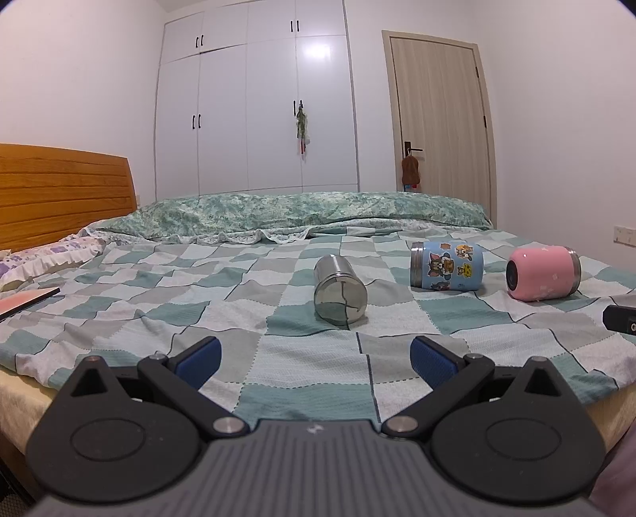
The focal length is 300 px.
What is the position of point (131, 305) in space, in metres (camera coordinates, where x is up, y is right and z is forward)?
(-0.068, -0.316, 0.434)

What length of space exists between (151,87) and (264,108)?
111.4 centimetres

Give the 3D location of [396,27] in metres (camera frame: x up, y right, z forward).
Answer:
(2.078, 0.701, 1.912)

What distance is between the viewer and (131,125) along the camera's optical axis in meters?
1.818

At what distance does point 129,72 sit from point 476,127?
2.902 m

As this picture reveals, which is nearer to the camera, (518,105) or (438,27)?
(518,105)

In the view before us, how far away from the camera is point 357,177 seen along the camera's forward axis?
7.274 ft

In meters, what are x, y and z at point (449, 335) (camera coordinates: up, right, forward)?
(-0.076, 0.144, 0.293)

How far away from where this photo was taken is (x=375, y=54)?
1.987 metres

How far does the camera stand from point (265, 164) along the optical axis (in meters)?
2.213

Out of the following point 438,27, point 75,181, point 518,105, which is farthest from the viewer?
point 438,27

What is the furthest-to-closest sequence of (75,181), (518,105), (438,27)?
(438,27)
(518,105)
(75,181)

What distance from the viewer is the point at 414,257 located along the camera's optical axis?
17.41 inches

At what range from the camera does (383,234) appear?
1.027 metres

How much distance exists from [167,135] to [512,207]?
9.750 ft

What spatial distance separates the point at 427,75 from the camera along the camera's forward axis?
200.7 centimetres

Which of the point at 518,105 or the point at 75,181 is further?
the point at 518,105

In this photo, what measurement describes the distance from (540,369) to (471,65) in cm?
293.3

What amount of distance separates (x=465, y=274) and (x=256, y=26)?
8.889ft

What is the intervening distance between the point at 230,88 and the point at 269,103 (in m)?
0.383

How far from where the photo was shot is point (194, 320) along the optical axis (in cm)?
35.6

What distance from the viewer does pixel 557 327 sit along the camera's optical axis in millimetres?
252
